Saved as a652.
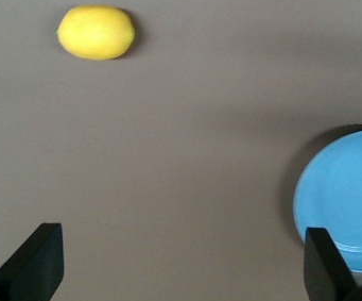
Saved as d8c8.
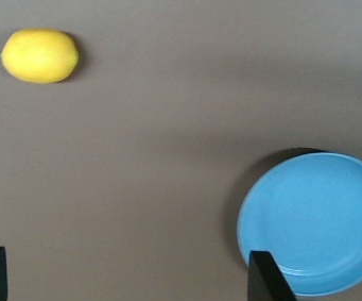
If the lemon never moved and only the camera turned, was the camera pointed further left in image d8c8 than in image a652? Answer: No.
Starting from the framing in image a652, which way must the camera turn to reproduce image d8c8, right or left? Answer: Right.
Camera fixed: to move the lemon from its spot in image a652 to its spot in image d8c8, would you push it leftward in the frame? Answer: Yes.
